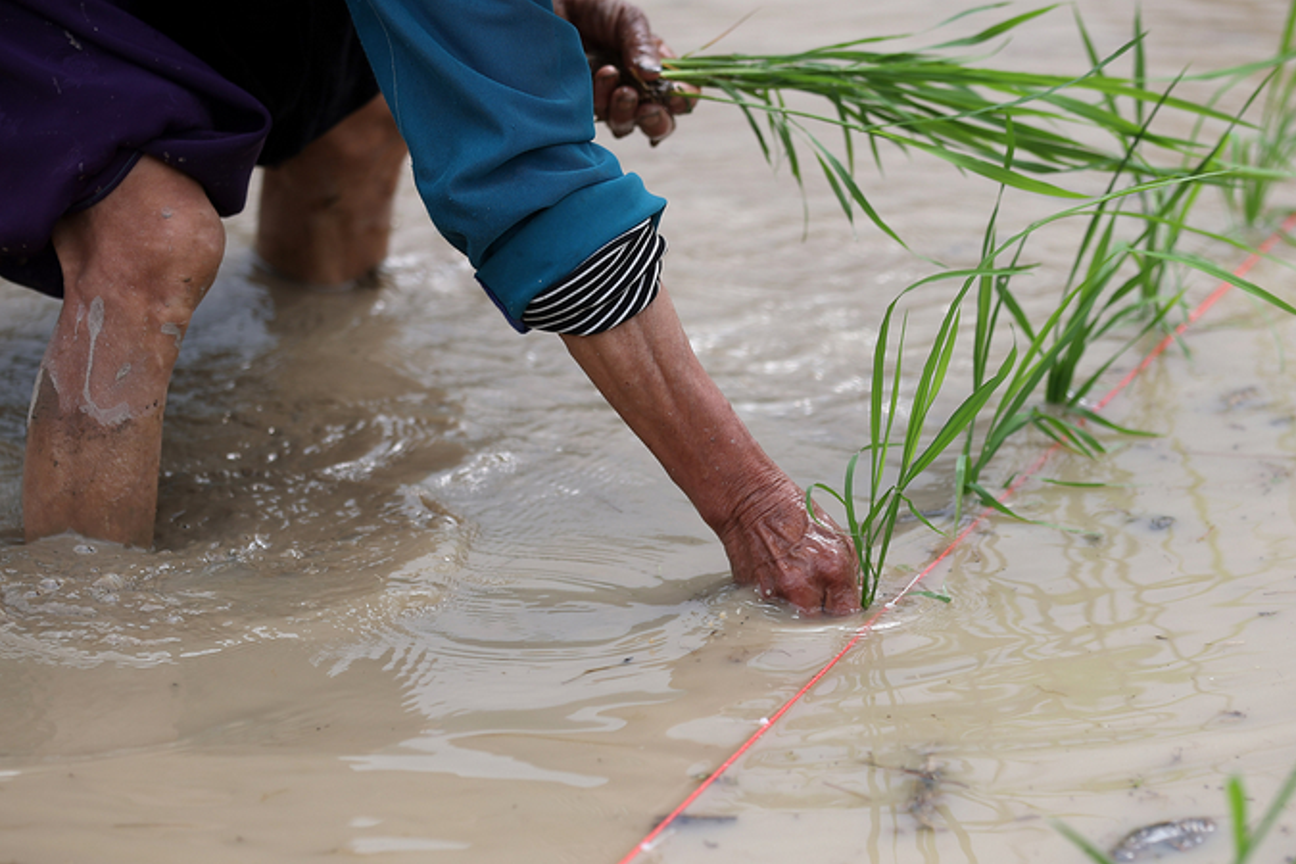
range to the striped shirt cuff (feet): 4.1
